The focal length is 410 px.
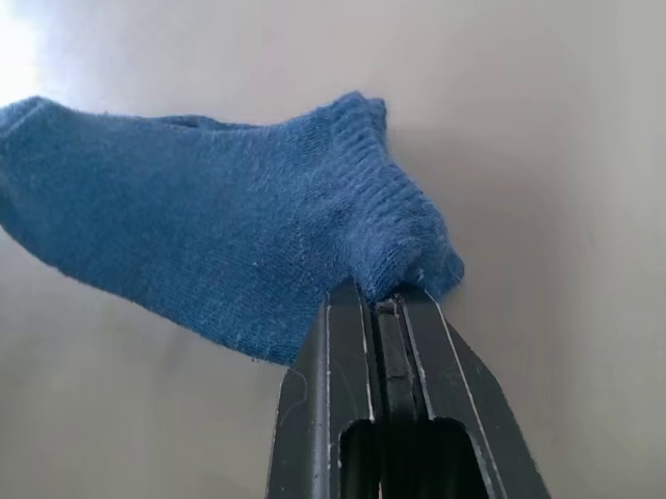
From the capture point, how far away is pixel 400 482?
0.062 metres

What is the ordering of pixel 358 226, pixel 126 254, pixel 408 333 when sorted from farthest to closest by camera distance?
pixel 126 254 → pixel 358 226 → pixel 408 333

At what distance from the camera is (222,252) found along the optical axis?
0.124 meters

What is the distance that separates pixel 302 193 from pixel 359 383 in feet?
0.221

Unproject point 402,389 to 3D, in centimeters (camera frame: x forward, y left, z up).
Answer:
(6.2, -1.1, -2.1)

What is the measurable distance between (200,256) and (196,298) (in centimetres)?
1.3

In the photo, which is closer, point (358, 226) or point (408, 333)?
point (408, 333)

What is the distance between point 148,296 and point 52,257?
1.73 inches

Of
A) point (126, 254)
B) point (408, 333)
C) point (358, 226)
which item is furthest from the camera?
point (126, 254)

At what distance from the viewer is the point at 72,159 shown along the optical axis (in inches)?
5.65

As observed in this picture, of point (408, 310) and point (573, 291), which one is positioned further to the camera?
point (573, 291)

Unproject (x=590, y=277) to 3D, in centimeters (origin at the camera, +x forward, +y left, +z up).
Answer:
(13.0, -8.3, -0.9)

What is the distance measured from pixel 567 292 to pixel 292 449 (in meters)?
0.112

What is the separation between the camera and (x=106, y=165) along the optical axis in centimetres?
14.1

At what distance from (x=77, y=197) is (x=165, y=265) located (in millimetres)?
43

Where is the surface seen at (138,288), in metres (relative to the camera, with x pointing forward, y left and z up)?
(0.135, 0.062, -0.013)

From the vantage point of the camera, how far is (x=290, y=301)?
0.114m

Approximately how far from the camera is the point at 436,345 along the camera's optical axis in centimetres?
6.8

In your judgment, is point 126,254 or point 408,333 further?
point 126,254

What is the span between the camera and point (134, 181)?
0.139 m

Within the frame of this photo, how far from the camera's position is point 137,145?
0.472 feet

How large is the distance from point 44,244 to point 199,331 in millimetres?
71

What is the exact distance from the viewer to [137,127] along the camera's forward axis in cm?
14.9
